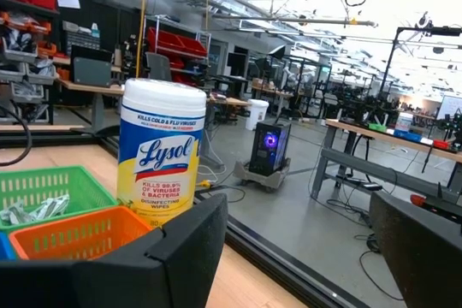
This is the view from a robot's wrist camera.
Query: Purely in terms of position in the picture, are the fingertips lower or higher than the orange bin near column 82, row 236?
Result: In the picture, the fingertips appear higher than the orange bin near column 82, row 236.
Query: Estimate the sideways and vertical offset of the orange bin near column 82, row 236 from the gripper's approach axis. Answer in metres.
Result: Move the gripper 0.228 metres to the left and 0.143 metres down.
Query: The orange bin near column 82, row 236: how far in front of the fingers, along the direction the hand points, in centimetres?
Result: 16.7 centimetres ahead.
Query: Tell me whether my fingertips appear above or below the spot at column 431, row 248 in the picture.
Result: The fingertips appear above the spot at column 431, row 248 in the picture.
